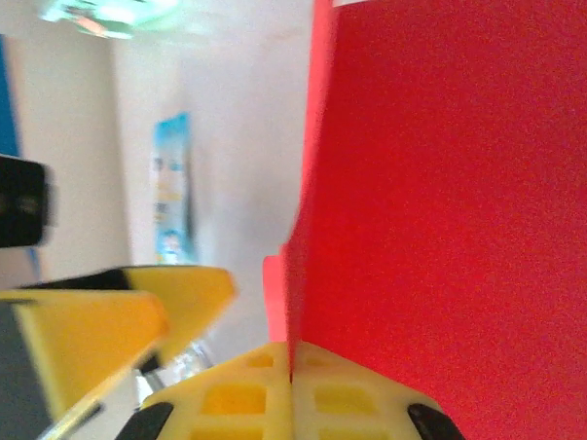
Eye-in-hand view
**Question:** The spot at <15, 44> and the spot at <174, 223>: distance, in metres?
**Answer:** about 0.390m

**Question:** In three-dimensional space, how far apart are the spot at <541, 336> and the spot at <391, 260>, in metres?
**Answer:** about 0.064m

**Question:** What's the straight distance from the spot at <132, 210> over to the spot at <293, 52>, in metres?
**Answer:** about 0.433m

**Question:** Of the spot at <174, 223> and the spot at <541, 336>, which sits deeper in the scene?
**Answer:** the spot at <174, 223>

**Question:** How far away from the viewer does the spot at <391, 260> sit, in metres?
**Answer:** about 0.178m

